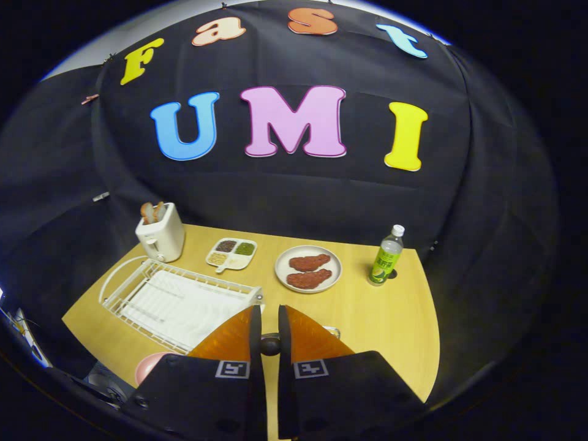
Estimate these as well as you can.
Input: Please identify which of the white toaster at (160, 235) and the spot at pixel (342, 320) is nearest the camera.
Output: The spot at pixel (342, 320) is closer.
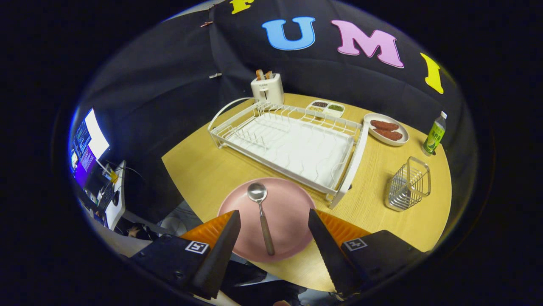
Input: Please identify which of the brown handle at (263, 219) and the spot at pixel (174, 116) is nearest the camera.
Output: The brown handle at (263, 219) is closer.
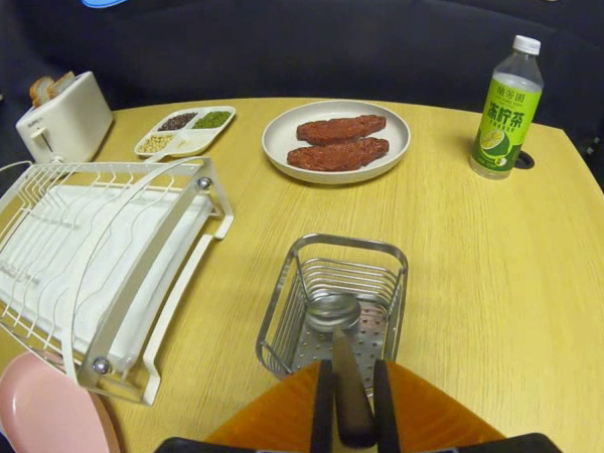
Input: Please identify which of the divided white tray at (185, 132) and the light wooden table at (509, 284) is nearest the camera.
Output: The light wooden table is closer.
